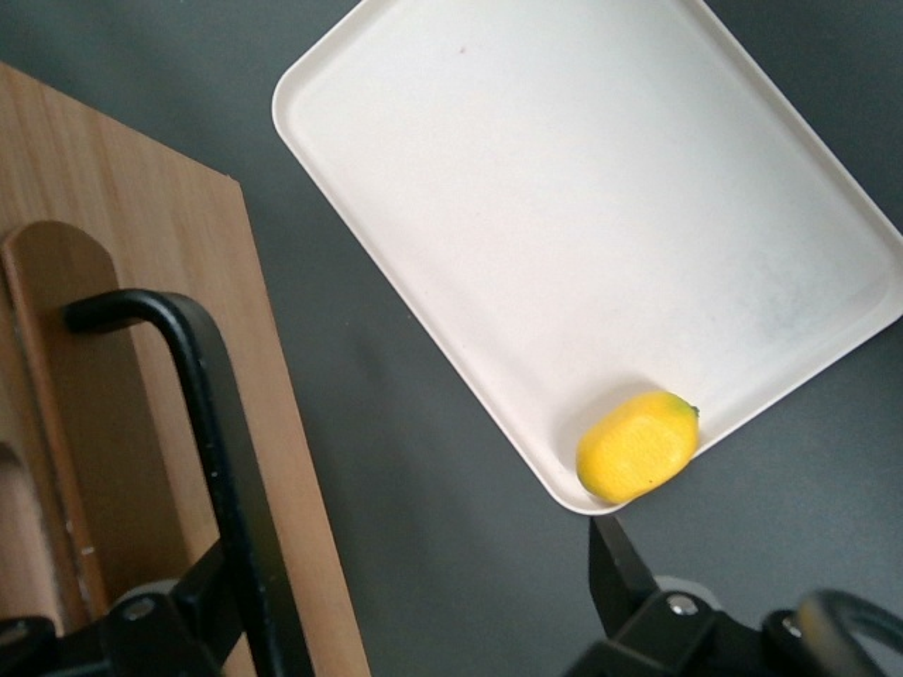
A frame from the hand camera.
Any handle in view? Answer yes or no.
yes
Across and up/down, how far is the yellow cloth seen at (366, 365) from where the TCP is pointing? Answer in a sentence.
I don't see the yellow cloth anywhere in the frame.
